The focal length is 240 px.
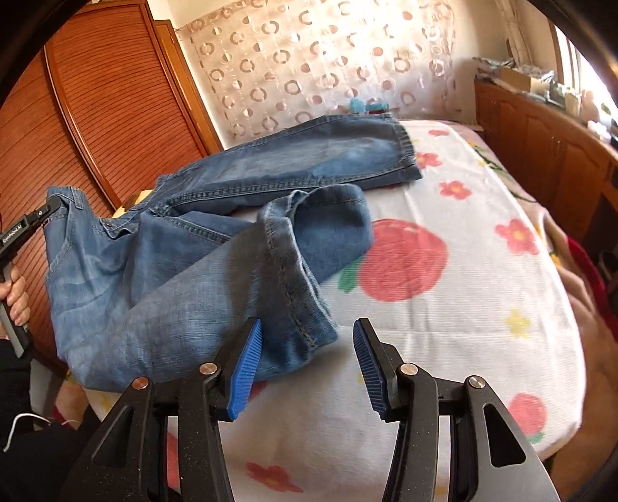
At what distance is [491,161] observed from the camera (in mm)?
602

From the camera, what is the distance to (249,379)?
82 millimetres

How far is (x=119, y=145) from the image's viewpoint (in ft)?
2.403

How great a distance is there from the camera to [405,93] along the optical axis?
143.5 cm

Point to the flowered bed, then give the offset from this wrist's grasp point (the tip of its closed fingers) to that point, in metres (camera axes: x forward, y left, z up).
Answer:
(463, 270), offset (-0.008, -0.091, 0.035)

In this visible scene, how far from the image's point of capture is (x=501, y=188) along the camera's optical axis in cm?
15.7

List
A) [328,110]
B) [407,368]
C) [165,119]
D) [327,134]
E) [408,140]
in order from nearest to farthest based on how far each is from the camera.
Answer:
[407,368]
[408,140]
[327,134]
[165,119]
[328,110]

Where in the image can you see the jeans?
(289,162)

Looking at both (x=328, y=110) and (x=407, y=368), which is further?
(x=328, y=110)

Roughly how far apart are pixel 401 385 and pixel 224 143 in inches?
101.57

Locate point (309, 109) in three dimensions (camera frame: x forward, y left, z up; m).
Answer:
(1.754, -0.036, 1.317)

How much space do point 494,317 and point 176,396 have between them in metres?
0.144

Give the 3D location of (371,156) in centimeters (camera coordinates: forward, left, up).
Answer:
(22.0, -6.6, 11.0)

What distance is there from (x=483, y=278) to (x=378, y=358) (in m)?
0.087

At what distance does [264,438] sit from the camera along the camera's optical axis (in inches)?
3.55

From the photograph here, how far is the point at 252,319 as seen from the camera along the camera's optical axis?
0.106 meters

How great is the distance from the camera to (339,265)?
146 mm

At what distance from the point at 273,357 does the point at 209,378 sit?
43 millimetres

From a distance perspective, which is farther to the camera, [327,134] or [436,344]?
[327,134]
